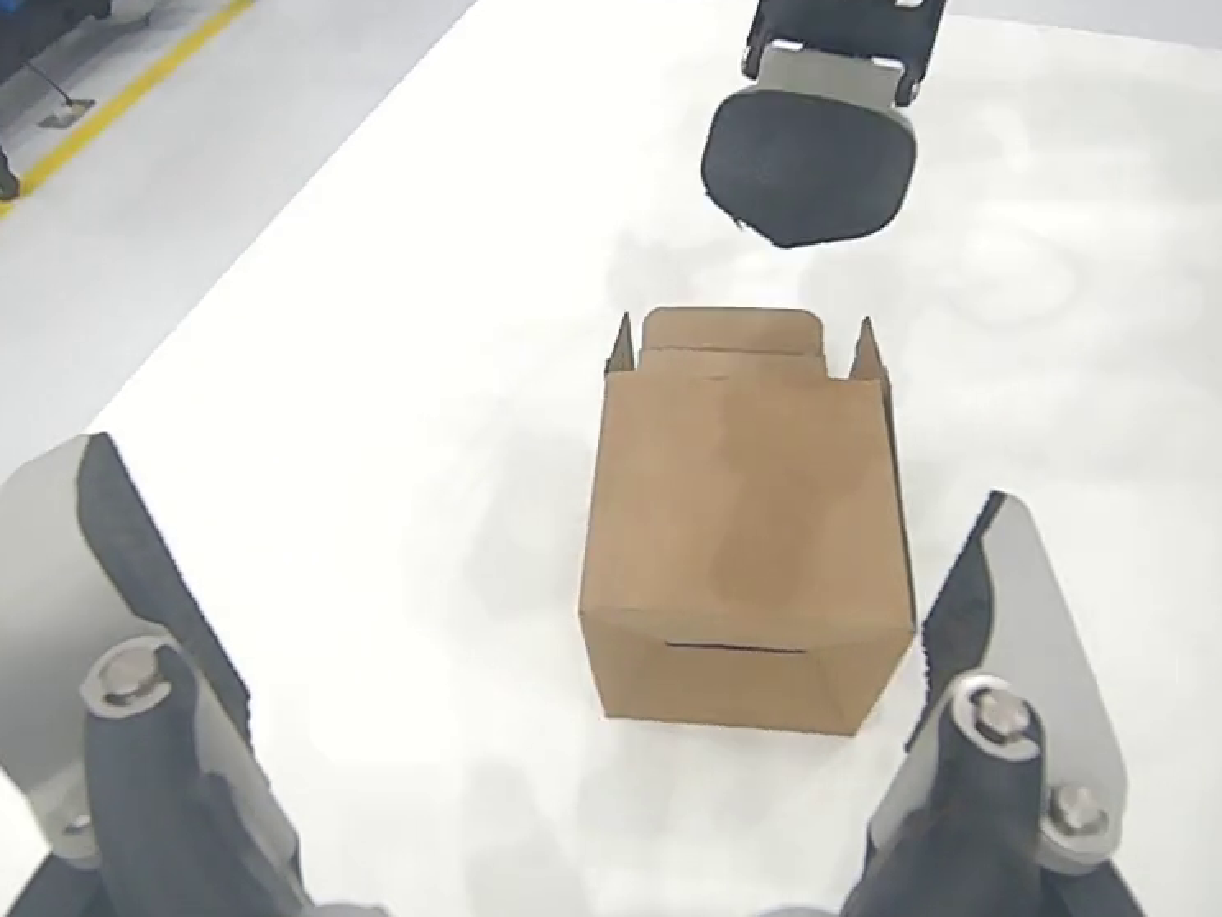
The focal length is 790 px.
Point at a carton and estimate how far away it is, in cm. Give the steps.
Position in the image: (746, 536)
Edge pixels: (589, 504), (904, 530)
Size in pixels = √((904 - 589)² + (530 - 504)²) = 316 px
True size ≈ 8.2 cm
Depth = focal length · true size / size in pixels = 790 · 8.2 / 316 = 20.5 cm
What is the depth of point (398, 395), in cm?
35.5
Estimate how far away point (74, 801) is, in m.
0.074
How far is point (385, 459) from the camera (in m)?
0.334
